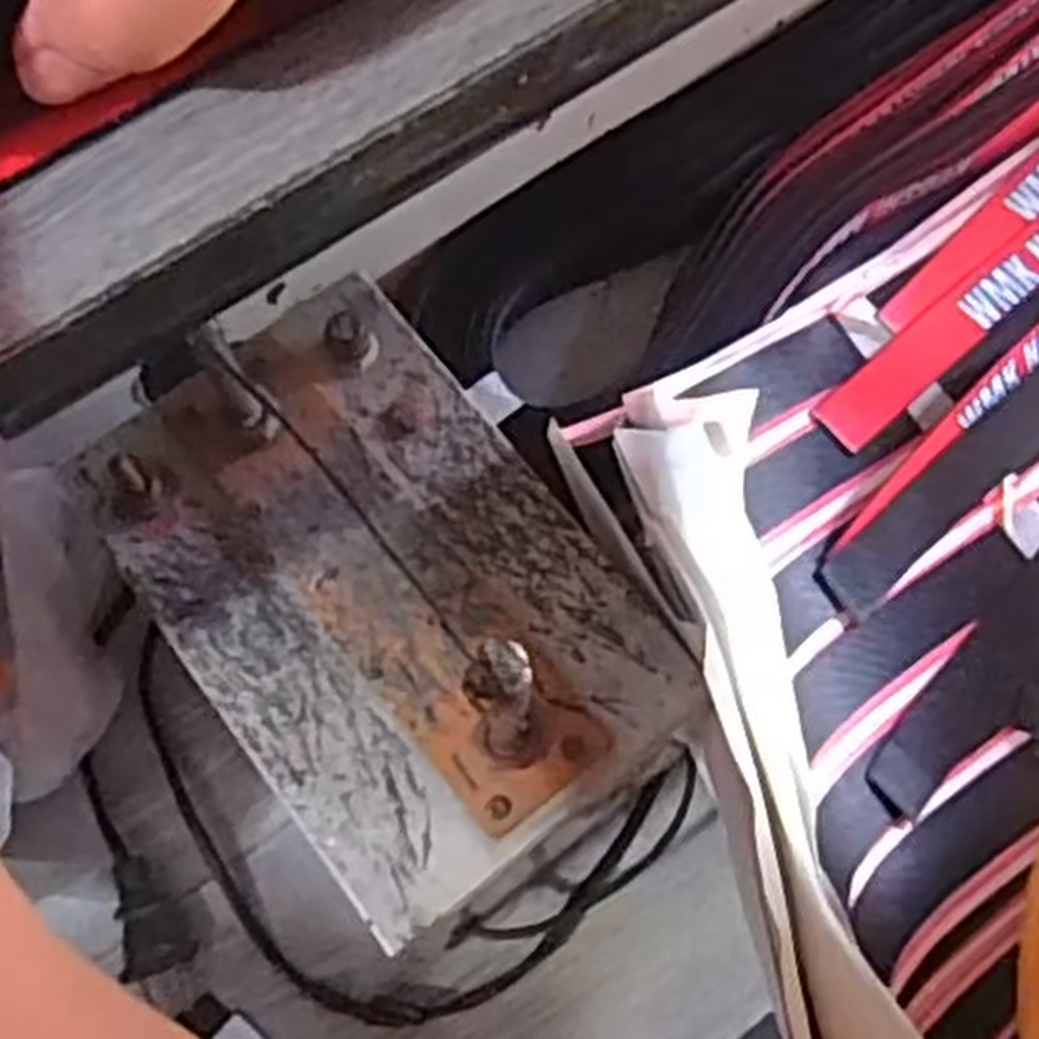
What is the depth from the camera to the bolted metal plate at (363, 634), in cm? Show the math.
Edge pixels: (237, 341), (573, 815)
Physical size parallel to the image plane ≈ 16.7 cm
Size in the image = √((573 - 237)² + (815 - 341)²) = 581 px
Focal length ≈ 1300 px
Depth = focal length · physical size / size in the image = 1300 · 16.7 / 581 = 37.4 cm
